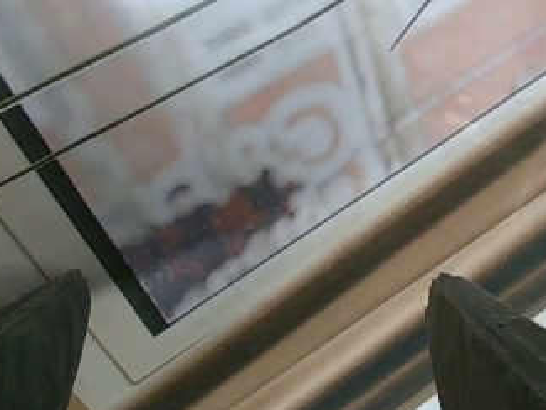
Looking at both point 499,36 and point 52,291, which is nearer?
point 52,291

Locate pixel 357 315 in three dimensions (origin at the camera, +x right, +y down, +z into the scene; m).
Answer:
(0.028, 0.036, 0.215)

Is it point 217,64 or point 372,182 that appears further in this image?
point 372,182

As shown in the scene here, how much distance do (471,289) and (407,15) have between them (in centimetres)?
7.6

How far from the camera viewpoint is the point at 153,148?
15.0 cm

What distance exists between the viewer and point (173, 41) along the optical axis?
0.460 feet

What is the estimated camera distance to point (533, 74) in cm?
20.2

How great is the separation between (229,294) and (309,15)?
0.078 metres

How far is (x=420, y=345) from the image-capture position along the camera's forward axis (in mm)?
242

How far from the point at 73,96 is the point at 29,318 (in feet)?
0.153

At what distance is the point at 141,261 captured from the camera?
0.164 m

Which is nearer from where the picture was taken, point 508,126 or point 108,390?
point 108,390

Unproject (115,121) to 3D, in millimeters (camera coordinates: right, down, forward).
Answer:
(-34, -18, 143)

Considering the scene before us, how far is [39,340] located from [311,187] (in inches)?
3.34

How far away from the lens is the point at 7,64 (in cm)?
12.6

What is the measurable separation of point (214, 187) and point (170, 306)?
0.117ft

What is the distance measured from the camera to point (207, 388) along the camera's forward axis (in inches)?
7.75

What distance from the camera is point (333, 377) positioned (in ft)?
0.738

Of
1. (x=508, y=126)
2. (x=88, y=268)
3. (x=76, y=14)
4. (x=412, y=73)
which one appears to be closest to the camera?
(x=76, y=14)

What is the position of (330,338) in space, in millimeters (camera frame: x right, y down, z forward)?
(19, 44, 214)

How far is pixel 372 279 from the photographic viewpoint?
210 millimetres

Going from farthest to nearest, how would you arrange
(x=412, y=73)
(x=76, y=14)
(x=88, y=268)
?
(x=412, y=73) → (x=88, y=268) → (x=76, y=14)

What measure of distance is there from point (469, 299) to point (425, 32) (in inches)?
3.22
